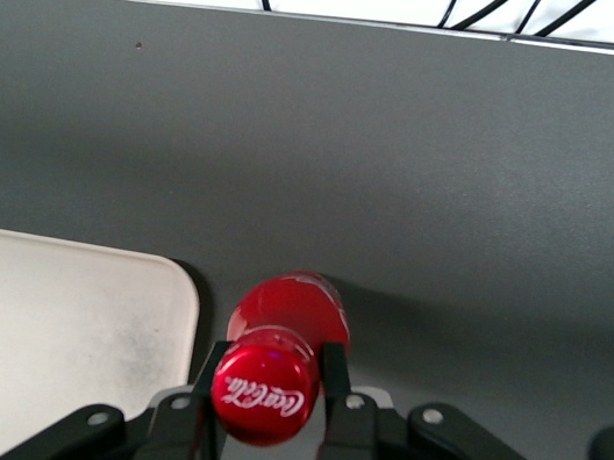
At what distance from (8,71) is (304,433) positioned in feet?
1.09

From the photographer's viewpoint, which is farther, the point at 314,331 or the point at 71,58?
the point at 71,58

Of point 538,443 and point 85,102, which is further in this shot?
point 85,102

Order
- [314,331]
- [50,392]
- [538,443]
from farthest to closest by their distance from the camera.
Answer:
[50,392] → [538,443] → [314,331]

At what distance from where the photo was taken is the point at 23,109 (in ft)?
1.05

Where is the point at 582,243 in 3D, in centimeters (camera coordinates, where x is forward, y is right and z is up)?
(28.9, 17.7, -0.8)

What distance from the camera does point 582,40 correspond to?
300 millimetres

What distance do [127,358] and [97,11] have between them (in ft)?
0.82

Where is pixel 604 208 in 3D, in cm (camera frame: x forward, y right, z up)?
(28.9, 19.1, 1.4)

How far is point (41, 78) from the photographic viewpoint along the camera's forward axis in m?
0.32

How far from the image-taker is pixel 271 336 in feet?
0.42

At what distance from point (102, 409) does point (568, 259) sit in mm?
283

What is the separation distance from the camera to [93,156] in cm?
31.4

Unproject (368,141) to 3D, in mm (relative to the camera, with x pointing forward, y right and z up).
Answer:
(300, 41, 60)

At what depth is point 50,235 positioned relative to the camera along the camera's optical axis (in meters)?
0.31

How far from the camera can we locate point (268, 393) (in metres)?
0.12

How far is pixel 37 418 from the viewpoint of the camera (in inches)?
12.06

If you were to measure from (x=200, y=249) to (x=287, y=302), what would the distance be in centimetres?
14.9

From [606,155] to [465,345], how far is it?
0.15 metres

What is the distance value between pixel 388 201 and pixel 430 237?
36 mm

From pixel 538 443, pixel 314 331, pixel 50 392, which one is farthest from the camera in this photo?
pixel 50 392

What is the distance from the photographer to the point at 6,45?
0.32 metres
